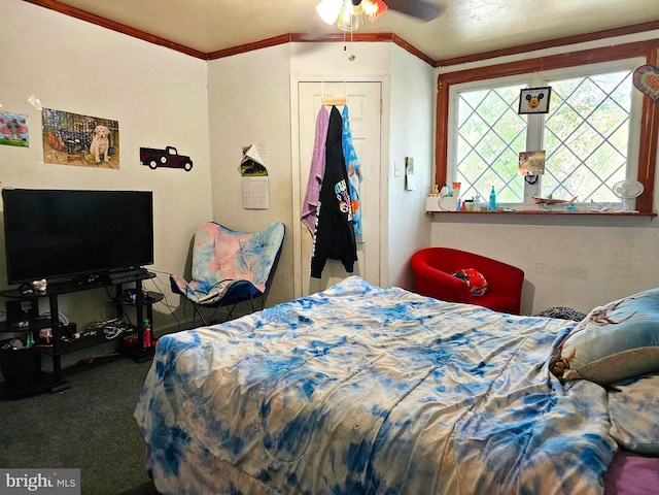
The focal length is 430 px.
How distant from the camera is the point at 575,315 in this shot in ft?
10.6

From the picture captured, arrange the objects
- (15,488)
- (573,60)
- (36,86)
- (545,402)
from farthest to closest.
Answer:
(573,60)
(36,86)
(15,488)
(545,402)

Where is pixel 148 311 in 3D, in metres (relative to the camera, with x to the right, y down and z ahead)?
(-1.35, 0.48, 3.21)

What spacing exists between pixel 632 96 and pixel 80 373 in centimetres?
446

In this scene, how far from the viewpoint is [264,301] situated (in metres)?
3.81

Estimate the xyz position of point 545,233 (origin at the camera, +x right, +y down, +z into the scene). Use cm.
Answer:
(182, -12, 361)

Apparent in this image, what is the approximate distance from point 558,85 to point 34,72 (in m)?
3.89

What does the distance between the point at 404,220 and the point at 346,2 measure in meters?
1.86

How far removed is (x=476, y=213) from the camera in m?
3.88

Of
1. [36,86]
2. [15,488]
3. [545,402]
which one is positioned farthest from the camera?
[36,86]

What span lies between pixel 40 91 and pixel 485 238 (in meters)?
3.59

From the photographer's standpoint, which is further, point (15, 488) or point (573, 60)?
point (573, 60)

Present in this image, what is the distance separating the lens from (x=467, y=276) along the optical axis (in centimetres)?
346

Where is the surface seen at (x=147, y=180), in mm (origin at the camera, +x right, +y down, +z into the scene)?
(-1461, -534, 3439)

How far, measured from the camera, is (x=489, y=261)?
3650 millimetres

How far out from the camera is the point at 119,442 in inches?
80.4

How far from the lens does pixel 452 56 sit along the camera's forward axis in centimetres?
388

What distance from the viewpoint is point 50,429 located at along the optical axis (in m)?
2.17

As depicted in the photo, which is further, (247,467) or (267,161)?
(267,161)

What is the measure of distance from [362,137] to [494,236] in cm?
149

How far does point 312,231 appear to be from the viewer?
3484 millimetres

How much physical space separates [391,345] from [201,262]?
7.61ft
